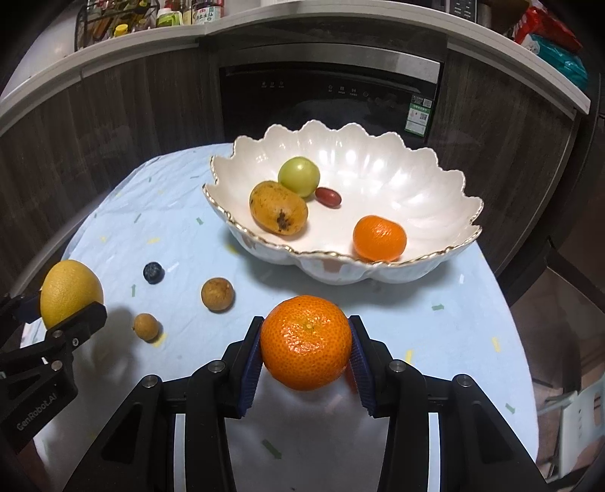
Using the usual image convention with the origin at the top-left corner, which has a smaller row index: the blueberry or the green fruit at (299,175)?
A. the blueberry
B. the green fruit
B.
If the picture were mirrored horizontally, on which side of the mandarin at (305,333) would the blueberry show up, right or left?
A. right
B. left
A.
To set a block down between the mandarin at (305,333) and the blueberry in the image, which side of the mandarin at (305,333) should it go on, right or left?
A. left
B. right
A.
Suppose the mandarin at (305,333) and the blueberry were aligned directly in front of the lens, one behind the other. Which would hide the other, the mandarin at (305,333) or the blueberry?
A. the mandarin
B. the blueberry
A.
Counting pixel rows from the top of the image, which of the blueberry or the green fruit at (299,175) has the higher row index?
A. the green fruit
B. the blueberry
B.
